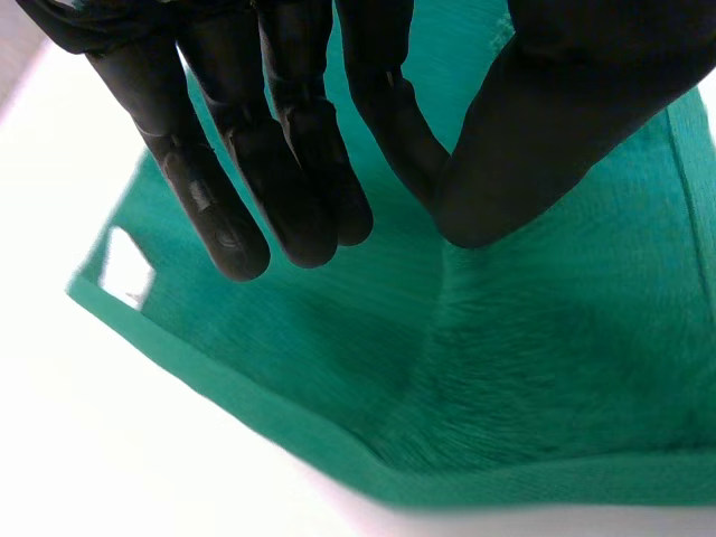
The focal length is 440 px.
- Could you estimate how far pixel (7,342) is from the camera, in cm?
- Approximately 34 centimetres
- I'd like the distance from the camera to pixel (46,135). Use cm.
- Approximately 47 centimetres
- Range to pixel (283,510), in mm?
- Approximately 221 millimetres
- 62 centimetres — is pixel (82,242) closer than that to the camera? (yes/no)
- Yes
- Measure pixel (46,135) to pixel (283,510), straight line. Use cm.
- Approximately 47 centimetres
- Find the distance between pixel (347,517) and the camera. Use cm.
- Approximately 21 centimetres
